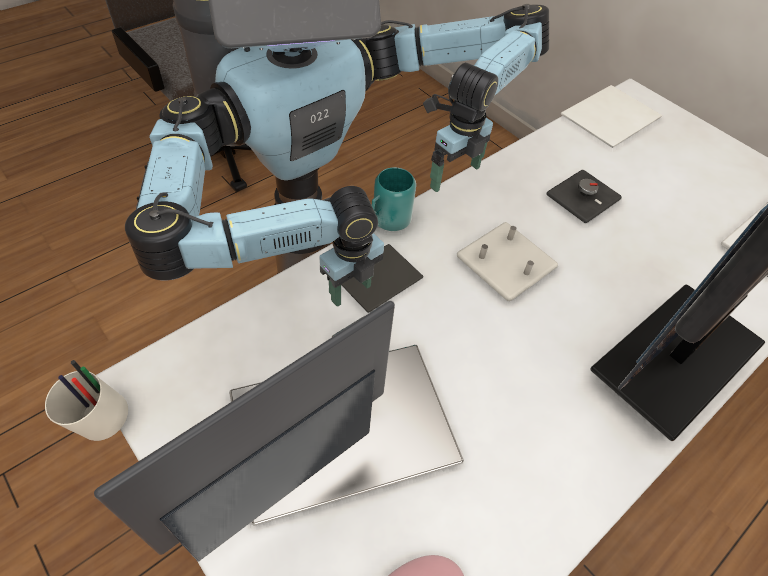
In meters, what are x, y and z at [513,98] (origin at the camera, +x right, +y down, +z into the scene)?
(0.651, -0.953, 2.863)

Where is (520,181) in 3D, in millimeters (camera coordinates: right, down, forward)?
(377, -294, 1570)

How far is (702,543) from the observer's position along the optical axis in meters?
1.732

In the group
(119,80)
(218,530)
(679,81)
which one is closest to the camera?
(218,530)

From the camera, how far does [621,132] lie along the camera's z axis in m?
1.718

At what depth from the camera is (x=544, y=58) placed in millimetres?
2602

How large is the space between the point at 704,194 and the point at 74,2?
3.601 m

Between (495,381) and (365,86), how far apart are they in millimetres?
701

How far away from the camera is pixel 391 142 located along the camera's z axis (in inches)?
109.98

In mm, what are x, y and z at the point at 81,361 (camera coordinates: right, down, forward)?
(-1052, 256, 1978)

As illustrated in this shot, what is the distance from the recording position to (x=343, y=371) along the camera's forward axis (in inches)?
30.36

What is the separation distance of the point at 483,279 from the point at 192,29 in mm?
811

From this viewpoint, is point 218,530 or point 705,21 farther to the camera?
point 705,21

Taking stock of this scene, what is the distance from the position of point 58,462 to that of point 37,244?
3.145ft

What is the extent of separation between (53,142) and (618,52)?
2.529m

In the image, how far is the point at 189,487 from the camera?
0.695 meters

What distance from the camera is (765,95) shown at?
1970mm

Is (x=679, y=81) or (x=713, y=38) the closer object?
(x=713, y=38)

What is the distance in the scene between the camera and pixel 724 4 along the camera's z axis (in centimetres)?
193.2

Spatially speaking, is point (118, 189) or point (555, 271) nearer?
point (555, 271)

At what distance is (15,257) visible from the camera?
7.328 feet

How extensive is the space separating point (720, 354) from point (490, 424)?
51.8cm

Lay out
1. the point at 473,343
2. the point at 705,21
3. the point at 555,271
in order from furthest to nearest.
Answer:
the point at 705,21 → the point at 555,271 → the point at 473,343
